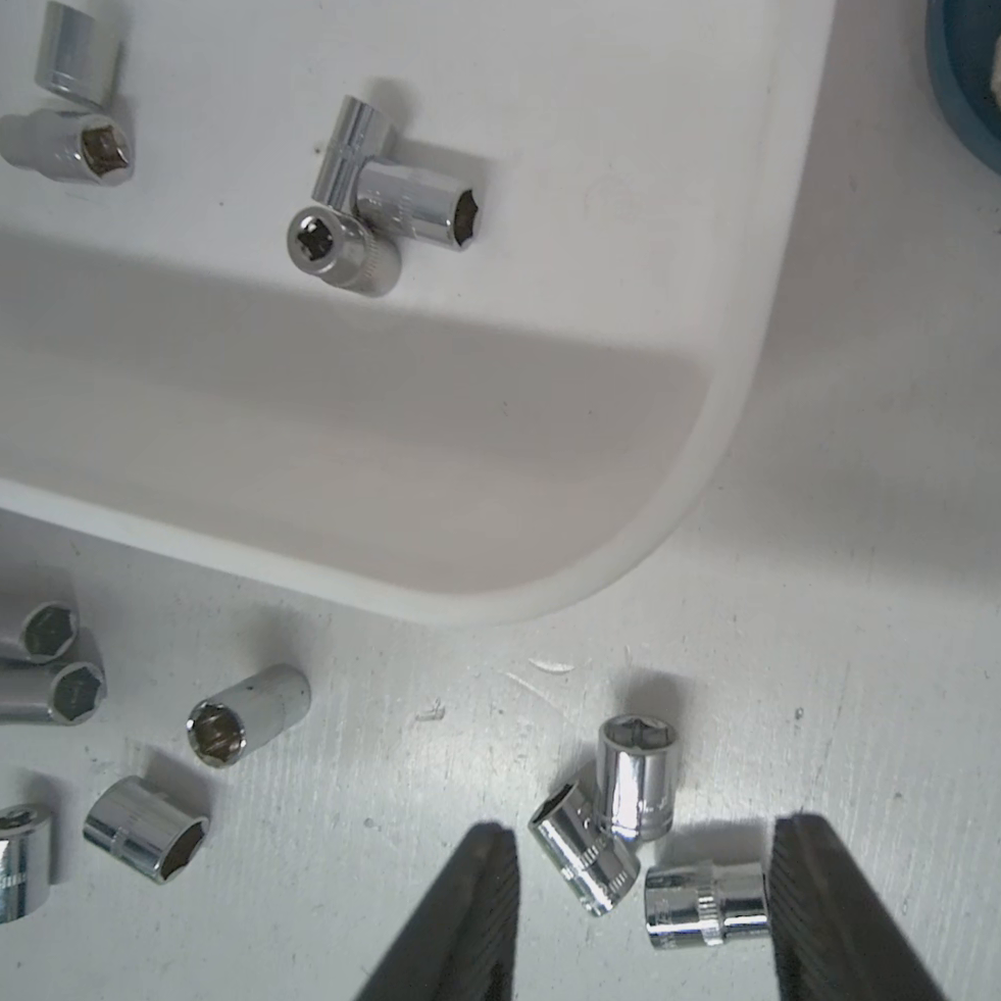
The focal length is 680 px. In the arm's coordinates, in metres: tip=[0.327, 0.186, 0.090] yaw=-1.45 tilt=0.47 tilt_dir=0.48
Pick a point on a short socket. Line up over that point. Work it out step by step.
Short socket: at (705, 905)
Going straight down, the gripper lands at: (657, 655)
Gap right in the image ≈ 0.012 m
Gap up in the image ≈ -0.051 m
Image right, in the arm's axes = (cos(yaw), sin(yaw)) = (cos(-1.45), sin(-1.45)) = (0.121, -0.993)
Image up, in the arm's axes = (-sin(yaw), cos(yaw)) = (0.993, 0.121)
Move = gap right * image right + gap up * image up = 0.012 * (0.121, -0.993) + (-0.051) * (0.993, 0.121) = (-0.049, -0.018) m
Target = tip + move = (0.327, 0.186) + (-0.049, -0.018) = (0.278, 0.168) m
Length of the move = sqrt((-0.049)^2 + (-0.018)^2) = 0.052 m
Already lined up (within 0.02 m)? 0.052 >= 0.02, so no
